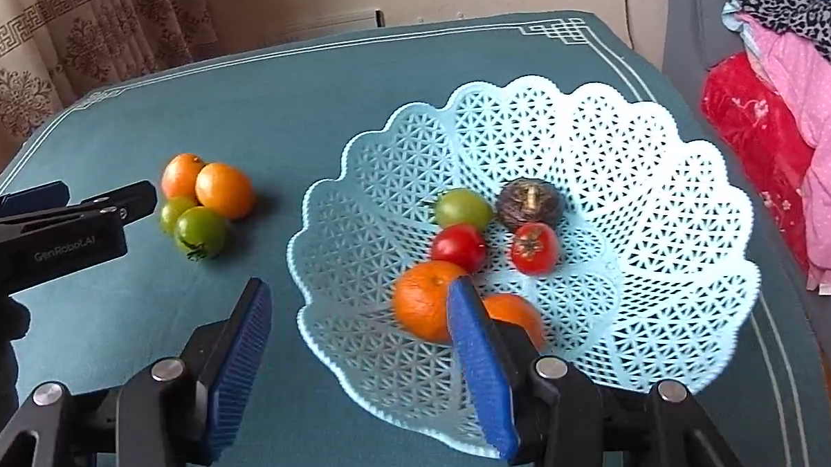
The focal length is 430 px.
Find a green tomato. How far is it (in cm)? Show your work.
Pixel: (199, 232)
Opposite edges: (201, 206), (201, 259)
Size in the image = 259 - 206 = 53 px
Actual size ≈ 3.4 cm
Depth = focal length · actual size / size in the image = 430 · 3.4 / 53 = 27.6 cm
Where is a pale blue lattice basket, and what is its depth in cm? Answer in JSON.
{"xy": [653, 288], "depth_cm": 16.5}
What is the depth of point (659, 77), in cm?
31.2
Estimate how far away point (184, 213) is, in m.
0.260
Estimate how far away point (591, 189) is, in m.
0.224
